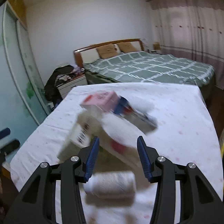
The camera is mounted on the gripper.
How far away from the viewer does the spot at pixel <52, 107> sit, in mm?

approximately 1823 millimetres

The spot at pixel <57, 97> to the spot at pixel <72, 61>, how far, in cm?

approximately 85.2 centimetres

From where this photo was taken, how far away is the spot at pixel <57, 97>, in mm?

approximately 1860 millimetres

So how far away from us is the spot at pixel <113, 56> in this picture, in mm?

approximately 2050 millimetres

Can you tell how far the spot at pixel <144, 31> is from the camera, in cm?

approximately 241.2 centimetres

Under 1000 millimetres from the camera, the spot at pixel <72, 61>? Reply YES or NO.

NO

